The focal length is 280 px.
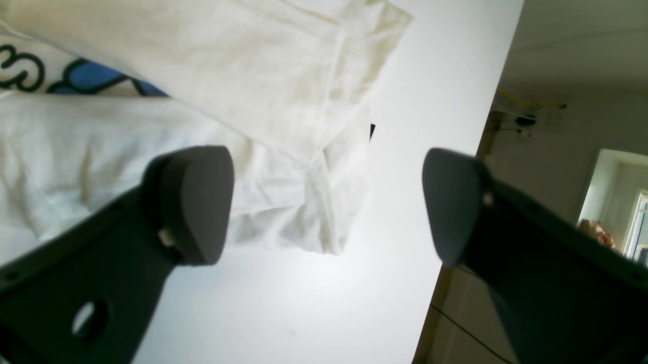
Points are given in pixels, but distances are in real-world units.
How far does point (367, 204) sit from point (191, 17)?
20.4cm

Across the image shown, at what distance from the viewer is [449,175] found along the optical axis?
81 millimetres

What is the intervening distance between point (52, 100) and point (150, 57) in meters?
0.06

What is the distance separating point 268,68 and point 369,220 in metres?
0.17

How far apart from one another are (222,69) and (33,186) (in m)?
0.12

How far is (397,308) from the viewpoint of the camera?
31.9cm

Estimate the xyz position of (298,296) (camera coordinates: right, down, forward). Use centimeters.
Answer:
(-2.3, 10.4, 25.7)

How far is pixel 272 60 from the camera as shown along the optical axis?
7.92 inches

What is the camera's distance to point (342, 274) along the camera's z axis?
27.6 centimetres

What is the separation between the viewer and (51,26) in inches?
5.86

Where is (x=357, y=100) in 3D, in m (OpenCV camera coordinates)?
(0.028, -0.068, 0.235)

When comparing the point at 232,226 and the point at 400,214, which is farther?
the point at 400,214

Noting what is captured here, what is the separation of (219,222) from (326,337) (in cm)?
24.0

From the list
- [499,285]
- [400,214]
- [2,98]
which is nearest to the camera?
[499,285]

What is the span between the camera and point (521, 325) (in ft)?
0.20

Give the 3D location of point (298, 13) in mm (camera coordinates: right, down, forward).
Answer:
(-19, -126, 210)

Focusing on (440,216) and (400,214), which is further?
(400,214)

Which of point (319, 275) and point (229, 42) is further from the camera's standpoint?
point (319, 275)

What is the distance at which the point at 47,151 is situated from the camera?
151 millimetres

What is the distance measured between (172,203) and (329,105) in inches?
6.88

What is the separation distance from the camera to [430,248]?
328mm

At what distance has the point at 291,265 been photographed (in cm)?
24.9

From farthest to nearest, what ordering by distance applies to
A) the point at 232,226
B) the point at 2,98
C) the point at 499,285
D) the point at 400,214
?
the point at 400,214, the point at 232,226, the point at 2,98, the point at 499,285
